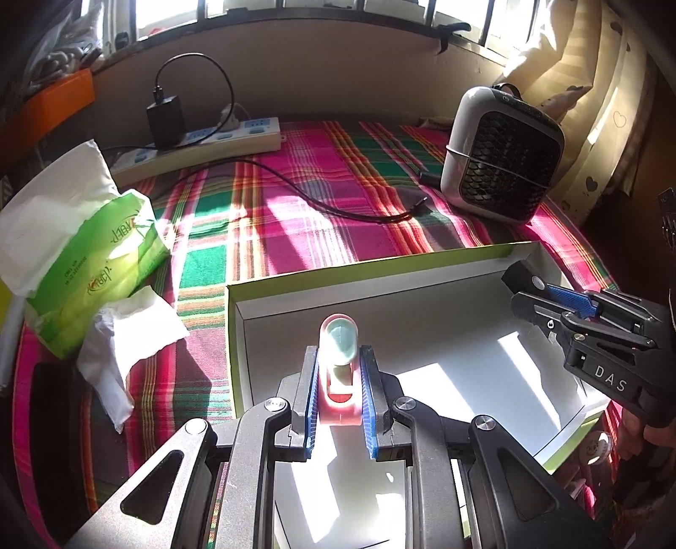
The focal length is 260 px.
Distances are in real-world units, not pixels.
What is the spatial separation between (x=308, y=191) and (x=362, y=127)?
22.6 cm

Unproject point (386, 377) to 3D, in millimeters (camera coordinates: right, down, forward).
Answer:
(18, 34, 93)

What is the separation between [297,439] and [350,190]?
0.227 m

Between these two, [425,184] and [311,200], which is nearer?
[311,200]

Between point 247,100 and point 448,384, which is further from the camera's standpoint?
point 247,100

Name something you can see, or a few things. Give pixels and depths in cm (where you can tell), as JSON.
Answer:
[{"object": "white power strip", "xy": [203, 145], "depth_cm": 25.3}, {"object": "open tray", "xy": [295, 291], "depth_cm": 14.2}, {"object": "green tissue pack", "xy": [85, 253]}]

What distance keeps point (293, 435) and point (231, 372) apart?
0.141 feet

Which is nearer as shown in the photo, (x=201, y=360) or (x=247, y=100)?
(x=201, y=360)

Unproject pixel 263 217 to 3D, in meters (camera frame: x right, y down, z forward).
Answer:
(-0.062, -0.058, 0.208)

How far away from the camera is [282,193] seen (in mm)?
229

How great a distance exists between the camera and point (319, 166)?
269mm

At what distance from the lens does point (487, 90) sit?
0.148m

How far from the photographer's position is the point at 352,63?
1.100 ft

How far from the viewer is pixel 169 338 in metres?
0.129

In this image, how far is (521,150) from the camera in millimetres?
168

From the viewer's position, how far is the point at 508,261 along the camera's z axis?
181 mm

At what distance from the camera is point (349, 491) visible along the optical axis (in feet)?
0.325

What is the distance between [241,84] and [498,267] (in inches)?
18.54
